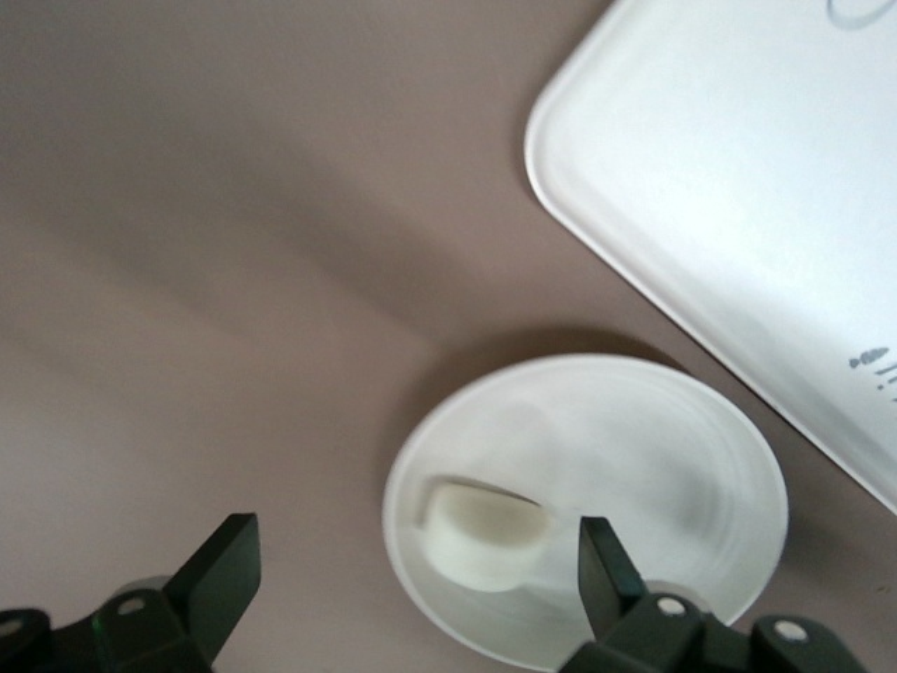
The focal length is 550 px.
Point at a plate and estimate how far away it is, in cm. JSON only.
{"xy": [659, 478], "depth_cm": 28.3}
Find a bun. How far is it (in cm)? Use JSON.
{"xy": [484, 530], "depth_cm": 30.2}
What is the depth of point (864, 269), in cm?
23.6
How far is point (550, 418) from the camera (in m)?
0.275
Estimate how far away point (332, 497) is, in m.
0.309
